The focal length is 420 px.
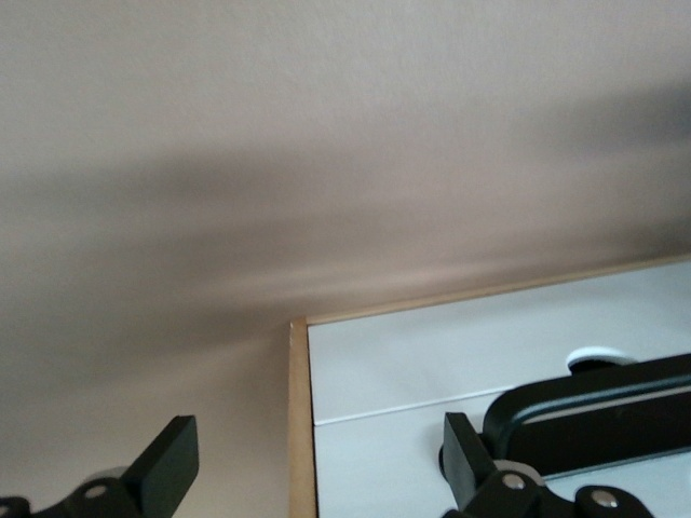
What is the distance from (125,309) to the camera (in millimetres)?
297

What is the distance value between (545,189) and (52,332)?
371mm

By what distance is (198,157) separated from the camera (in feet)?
0.86

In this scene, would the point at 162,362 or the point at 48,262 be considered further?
the point at 162,362

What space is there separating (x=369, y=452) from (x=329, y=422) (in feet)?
0.10

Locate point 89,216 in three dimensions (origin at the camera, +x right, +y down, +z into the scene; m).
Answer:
(-0.168, -0.031, 0.269)

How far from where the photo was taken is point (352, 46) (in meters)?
0.25

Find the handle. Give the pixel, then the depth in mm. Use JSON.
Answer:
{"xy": [588, 416], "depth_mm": 182}

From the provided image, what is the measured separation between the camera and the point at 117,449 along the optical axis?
0.34 meters

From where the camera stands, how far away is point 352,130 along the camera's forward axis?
0.885 feet

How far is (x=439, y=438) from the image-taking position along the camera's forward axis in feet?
0.68

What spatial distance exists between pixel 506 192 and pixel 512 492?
24.0 cm

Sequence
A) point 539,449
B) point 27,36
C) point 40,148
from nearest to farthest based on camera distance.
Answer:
point 539,449 → point 27,36 → point 40,148

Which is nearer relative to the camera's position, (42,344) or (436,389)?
(436,389)

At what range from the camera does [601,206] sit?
315 millimetres

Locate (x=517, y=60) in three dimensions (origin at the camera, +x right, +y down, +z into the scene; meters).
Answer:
(0.108, -0.130, 0.267)

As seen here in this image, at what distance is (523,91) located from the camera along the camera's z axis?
10.80 inches

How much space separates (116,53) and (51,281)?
156mm
